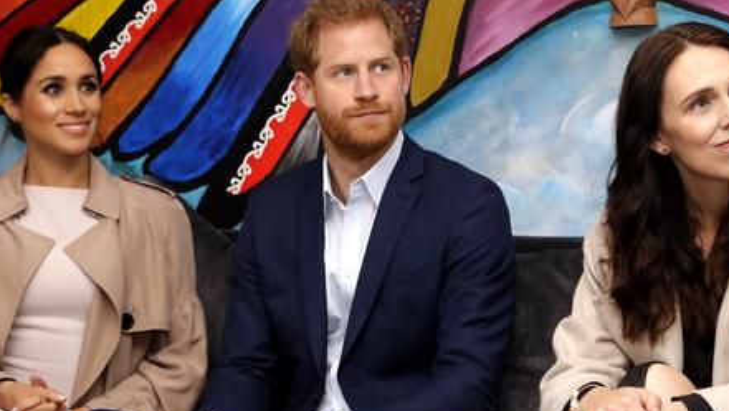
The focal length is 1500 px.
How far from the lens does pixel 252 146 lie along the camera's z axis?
3944 millimetres

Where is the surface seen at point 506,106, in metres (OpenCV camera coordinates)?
(0.35, -0.24, 3.68)

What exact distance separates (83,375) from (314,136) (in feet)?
3.12

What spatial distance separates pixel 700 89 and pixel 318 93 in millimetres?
835

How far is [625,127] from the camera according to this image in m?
2.81

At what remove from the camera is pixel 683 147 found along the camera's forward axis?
2703mm

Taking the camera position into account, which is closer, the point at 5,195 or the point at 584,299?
the point at 584,299

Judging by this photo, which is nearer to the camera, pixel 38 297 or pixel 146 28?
pixel 38 297

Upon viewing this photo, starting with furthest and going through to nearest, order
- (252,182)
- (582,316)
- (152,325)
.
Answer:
(252,182), (152,325), (582,316)

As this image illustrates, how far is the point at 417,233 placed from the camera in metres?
3.05

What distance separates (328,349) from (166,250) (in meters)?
0.55

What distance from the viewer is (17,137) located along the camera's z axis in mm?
4083

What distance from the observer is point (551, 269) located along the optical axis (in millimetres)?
3302

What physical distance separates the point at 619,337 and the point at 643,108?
43 cm

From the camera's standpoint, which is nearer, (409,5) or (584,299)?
(584,299)

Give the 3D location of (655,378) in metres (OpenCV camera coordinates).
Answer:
(0.50, 0.30, 2.55)

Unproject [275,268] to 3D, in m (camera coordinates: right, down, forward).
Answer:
(-0.19, 0.13, 3.17)

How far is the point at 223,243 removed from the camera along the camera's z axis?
3635 millimetres

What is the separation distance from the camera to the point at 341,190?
10.4 ft

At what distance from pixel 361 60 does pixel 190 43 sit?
3.41 feet

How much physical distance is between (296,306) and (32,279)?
2.08ft

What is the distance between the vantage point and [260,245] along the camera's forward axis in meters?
3.21

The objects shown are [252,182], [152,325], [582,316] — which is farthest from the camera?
[252,182]
